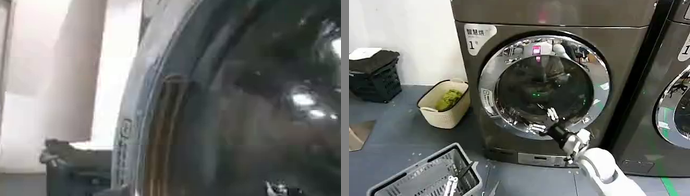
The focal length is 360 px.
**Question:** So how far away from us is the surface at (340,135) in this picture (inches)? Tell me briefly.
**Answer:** Looks like 9.4 inches.

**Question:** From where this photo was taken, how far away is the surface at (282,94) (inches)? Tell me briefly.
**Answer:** Looks like 10.0 inches.

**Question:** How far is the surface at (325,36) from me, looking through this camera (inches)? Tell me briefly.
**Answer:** 9.5 inches.

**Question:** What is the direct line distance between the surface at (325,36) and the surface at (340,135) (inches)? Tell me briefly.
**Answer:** 2.7 inches or so.

